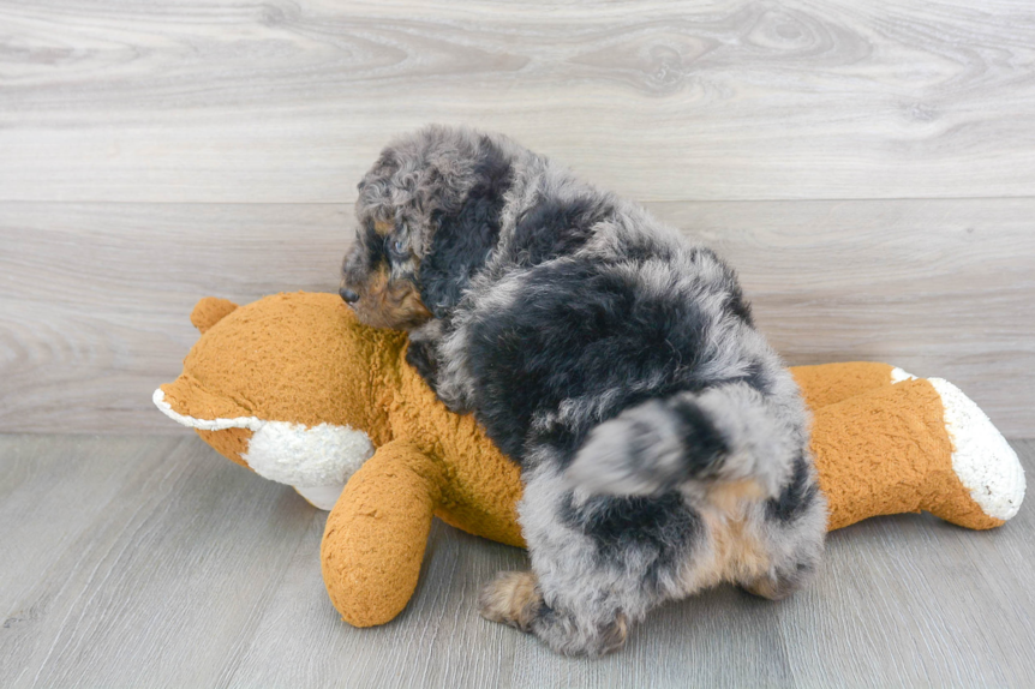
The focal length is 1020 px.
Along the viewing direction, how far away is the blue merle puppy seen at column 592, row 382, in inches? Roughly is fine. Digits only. 24
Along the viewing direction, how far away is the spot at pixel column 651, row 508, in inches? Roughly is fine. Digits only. 23
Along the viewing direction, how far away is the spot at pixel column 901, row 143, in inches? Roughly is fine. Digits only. 32
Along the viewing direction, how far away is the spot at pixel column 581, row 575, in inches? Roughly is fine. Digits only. 24
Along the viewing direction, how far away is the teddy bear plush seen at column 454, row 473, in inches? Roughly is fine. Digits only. 28
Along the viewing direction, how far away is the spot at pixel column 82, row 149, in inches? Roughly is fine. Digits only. 33
